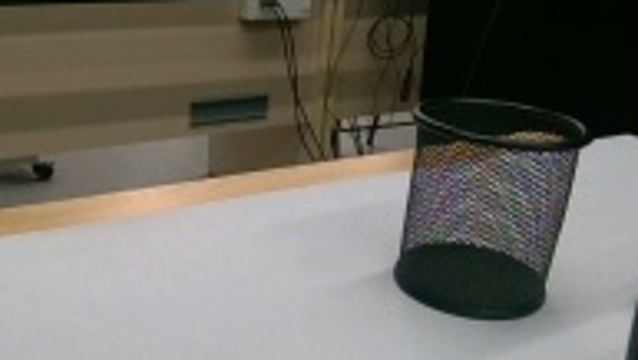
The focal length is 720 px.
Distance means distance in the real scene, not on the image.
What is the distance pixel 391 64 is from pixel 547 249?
5.059 ft

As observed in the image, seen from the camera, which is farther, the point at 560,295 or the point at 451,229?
the point at 560,295

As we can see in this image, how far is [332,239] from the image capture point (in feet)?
1.538

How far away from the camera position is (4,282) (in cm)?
37.2

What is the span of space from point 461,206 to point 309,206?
0.548ft

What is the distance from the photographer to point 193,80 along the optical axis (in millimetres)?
1615

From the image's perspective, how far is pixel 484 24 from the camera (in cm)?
155.0

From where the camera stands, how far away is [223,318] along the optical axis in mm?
363

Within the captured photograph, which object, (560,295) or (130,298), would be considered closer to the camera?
(130,298)

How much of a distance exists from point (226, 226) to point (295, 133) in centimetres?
134.4

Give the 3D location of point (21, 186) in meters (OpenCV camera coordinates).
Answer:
(-0.891, 0.019, 2.049)

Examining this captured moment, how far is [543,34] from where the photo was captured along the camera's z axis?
148.3cm

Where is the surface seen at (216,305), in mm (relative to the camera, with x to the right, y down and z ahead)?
(-55, 67, 374)

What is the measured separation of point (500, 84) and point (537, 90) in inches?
3.37

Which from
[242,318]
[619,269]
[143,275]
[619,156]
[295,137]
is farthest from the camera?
[295,137]

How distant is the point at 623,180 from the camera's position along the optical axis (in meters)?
0.636

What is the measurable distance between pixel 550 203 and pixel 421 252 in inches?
2.70

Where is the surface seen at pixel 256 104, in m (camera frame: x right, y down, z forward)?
(-0.155, -0.181, 1.729)

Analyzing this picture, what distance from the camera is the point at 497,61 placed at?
5.130 feet

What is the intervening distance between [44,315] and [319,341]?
13.9cm

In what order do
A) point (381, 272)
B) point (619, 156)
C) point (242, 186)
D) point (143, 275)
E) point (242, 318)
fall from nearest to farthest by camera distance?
point (242, 318) → point (143, 275) → point (381, 272) → point (242, 186) → point (619, 156)

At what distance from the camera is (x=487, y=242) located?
37.8 centimetres

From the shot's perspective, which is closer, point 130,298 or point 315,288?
point 130,298
